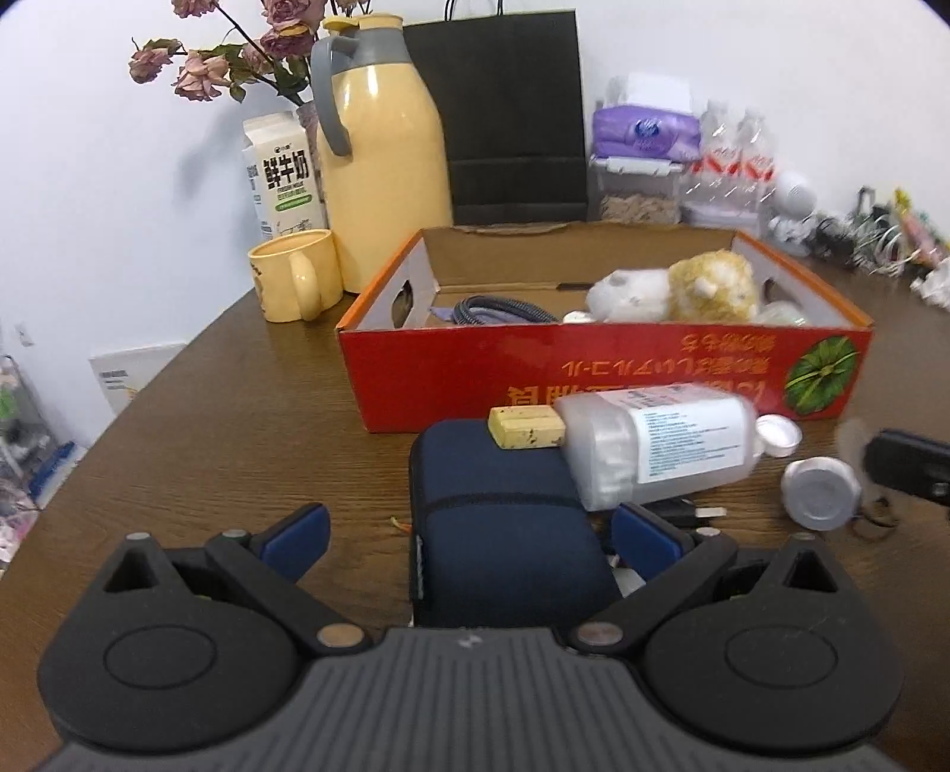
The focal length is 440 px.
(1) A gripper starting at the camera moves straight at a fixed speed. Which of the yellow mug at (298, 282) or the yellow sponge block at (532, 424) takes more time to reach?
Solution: The yellow mug.
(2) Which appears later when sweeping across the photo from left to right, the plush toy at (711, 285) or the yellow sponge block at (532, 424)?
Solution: The plush toy.
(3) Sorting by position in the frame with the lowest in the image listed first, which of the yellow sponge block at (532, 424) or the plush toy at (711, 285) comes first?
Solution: The yellow sponge block.
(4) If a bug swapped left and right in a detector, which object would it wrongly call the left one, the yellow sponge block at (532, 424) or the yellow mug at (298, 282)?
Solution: The yellow sponge block.
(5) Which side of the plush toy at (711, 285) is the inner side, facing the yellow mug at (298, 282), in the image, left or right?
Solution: Left.
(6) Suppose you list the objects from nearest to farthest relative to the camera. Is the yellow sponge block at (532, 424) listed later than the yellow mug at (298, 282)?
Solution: No.
